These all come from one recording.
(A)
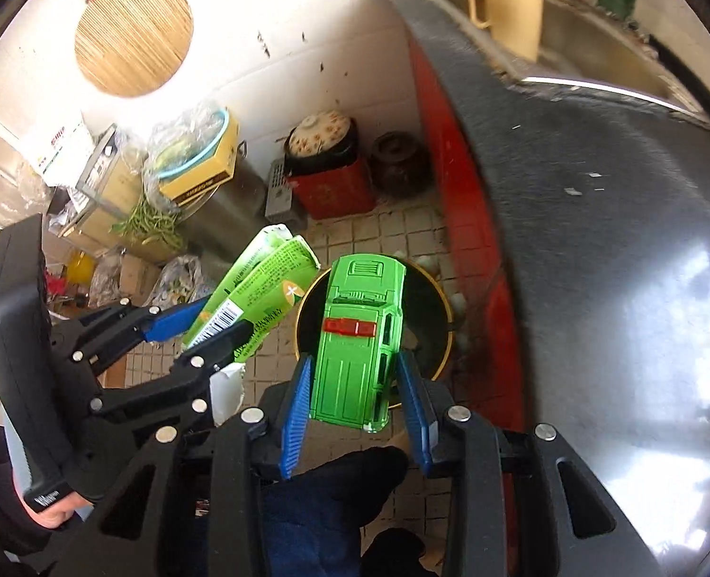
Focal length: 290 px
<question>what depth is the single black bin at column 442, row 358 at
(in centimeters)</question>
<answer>40.4</answer>
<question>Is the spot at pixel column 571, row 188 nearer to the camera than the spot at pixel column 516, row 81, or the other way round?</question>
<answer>spot at pixel column 571, row 188</answer>
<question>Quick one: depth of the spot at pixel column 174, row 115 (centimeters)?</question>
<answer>80.1</answer>
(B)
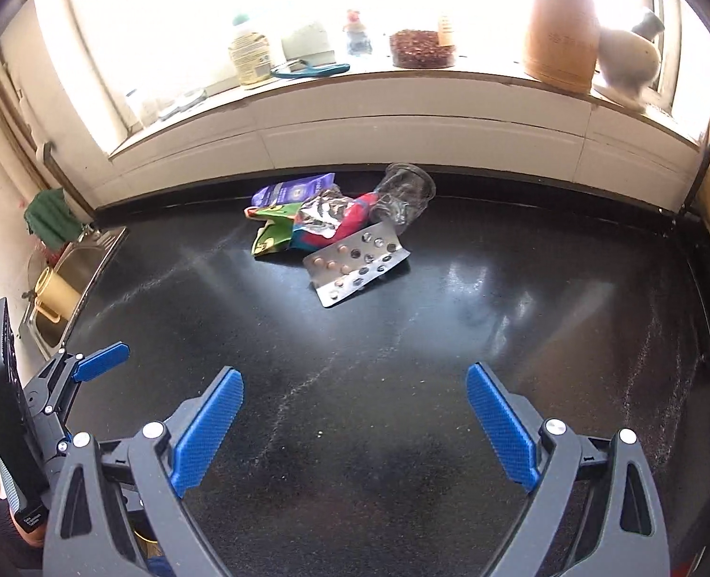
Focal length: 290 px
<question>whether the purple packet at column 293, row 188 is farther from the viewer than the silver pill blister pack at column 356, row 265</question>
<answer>Yes.</answer>
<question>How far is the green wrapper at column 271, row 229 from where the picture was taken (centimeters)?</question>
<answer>37.3</answer>
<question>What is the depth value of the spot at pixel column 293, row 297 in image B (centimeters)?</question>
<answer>32.6</answer>
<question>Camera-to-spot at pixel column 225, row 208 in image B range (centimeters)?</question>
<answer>46.4</answer>
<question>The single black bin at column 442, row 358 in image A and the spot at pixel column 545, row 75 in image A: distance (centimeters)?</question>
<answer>38.3</answer>
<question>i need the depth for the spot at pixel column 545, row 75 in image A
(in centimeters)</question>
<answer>17.2</answer>
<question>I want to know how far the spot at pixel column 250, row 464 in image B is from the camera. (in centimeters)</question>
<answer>22.8</answer>
